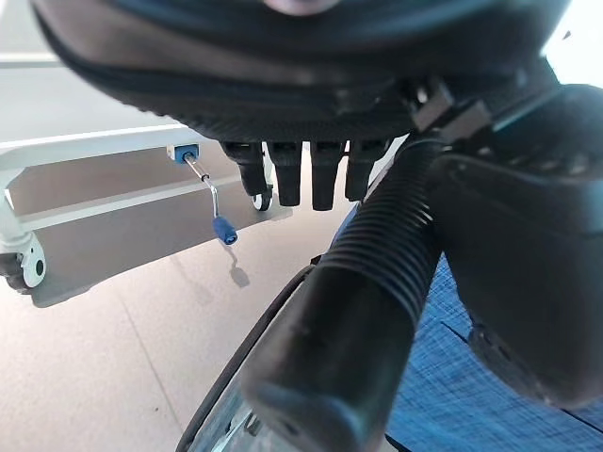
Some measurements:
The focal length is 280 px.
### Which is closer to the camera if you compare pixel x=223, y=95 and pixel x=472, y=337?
pixel x=223, y=95

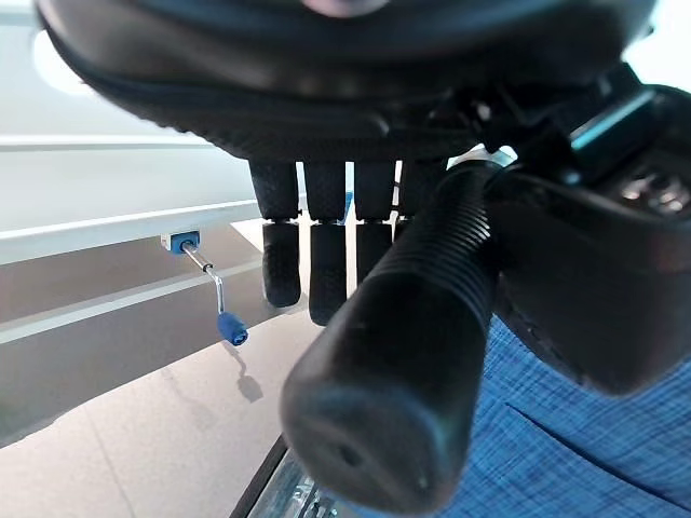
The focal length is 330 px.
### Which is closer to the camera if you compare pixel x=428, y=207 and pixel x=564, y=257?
pixel x=564, y=257

